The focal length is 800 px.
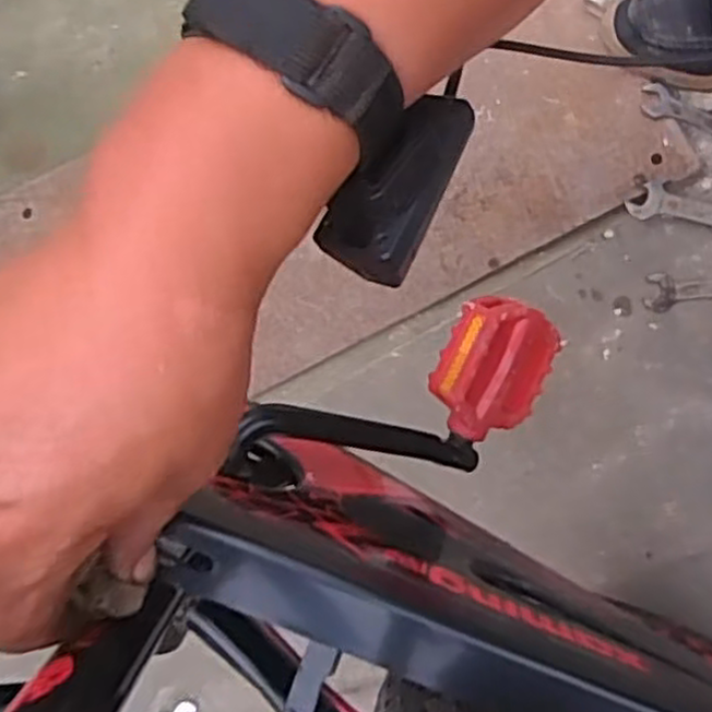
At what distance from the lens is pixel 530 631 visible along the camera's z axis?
0.328m

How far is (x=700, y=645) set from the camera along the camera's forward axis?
1.872 feet

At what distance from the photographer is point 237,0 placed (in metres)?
0.212

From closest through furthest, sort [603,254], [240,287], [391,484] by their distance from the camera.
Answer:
[240,287], [391,484], [603,254]

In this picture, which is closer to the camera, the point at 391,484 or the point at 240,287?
the point at 240,287

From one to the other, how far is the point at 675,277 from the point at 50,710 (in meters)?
0.521

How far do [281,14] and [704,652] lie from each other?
532mm

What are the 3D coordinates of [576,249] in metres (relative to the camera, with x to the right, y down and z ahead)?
(0.184, -0.089, 0.640)

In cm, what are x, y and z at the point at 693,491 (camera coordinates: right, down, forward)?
(26.4, 10.3, 61.5)

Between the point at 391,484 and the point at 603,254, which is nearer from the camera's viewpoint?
the point at 391,484

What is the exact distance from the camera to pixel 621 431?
2.073 ft

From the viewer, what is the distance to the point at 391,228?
0.271 meters

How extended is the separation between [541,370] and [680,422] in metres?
0.218

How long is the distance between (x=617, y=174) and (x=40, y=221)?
1.593ft

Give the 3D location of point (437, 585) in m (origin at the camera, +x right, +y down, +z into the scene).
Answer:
(0.035, 0.085, 0.337)

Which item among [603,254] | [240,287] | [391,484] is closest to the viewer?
[240,287]

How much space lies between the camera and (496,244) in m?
0.644

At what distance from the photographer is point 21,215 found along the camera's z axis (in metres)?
0.735

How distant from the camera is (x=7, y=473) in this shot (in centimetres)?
23.5

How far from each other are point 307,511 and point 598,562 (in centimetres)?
35.2

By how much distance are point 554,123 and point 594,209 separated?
83 millimetres

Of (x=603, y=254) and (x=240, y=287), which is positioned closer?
(x=240, y=287)

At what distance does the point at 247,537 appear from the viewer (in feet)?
1.065
